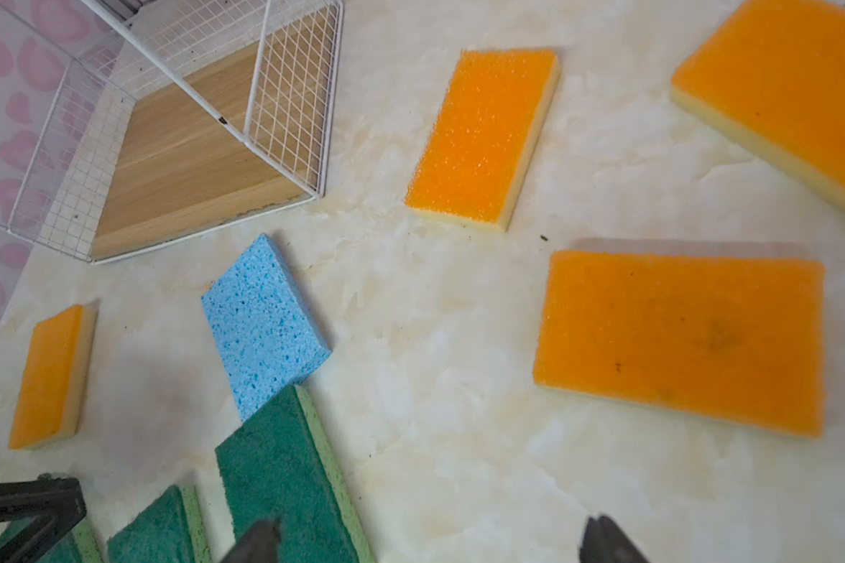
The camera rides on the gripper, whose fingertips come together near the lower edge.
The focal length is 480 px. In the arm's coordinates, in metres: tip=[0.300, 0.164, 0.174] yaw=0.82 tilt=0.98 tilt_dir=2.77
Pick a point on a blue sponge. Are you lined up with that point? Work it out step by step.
Blue sponge: pixel (270, 342)
Going straight down, the gripper lands at: (589, 517)
Error right in the image: about -0.204 m
Error up in the image: about 0.104 m
Image right, in the arm's axes = (cos(yaw), sin(yaw)) = (cos(0.82), sin(0.82)) = (0.682, 0.731)
Image up, in the arm's axes = (-sin(yaw), cos(yaw)) = (-0.731, 0.682)
Move = error right * image right + error up * image up = -0.204 * (0.682, 0.731) + 0.104 * (-0.731, 0.682) = (-0.215, -0.078) m
Goal = tip + move = (0.300, 0.164) + (-0.215, -0.078) = (0.085, 0.086) m
Length of the move = sqrt((-0.215)^2 + (-0.078)^2) = 0.229 m
Lined up (within 0.02 m)? 0.229 >= 0.02, so no
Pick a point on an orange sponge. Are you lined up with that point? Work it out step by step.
Orange sponge: pixel (682, 332)
Going straight down, the gripper lands at: (589, 517)
Error right in the image: about 0.055 m
Error up in the image: about 0.072 m
Image right, in the arm's axes = (cos(yaw), sin(yaw)) = (cos(0.82), sin(0.82)) = (0.682, 0.731)
Image up, in the arm's axes = (-sin(yaw), cos(yaw)) = (-0.731, 0.682)
Move = error right * image right + error up * image up = 0.055 * (0.682, 0.731) + 0.072 * (-0.731, 0.682) = (-0.015, 0.089) m
Goal = tip + move = (0.300, 0.164) + (-0.015, 0.089) = (0.285, 0.253) m
Length of the move = sqrt((-0.015)^2 + 0.089^2) = 0.090 m
Lined up (within 0.02 m)? 0.090 >= 0.02, so no
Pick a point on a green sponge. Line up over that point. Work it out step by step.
Green sponge: pixel (280, 473)
Going straight down, the gripper lands at: (589, 517)
Error right in the image: about -0.176 m
Error up in the image: about 0.022 m
Image right, in the arm's axes = (cos(yaw), sin(yaw)) = (cos(0.82), sin(0.82)) = (0.682, 0.731)
Image up, in the arm's axes = (-sin(yaw), cos(yaw)) = (-0.731, 0.682)
Move = error right * image right + error up * image up = -0.176 * (0.682, 0.731) + 0.022 * (-0.731, 0.682) = (-0.136, -0.114) m
Goal = tip + move = (0.300, 0.164) + (-0.136, -0.114) = (0.164, 0.050) m
Length of the move = sqrt((-0.136)^2 + (-0.114)^2) = 0.177 m
Already lined up (within 0.02 m)? 0.177 >= 0.02, so no
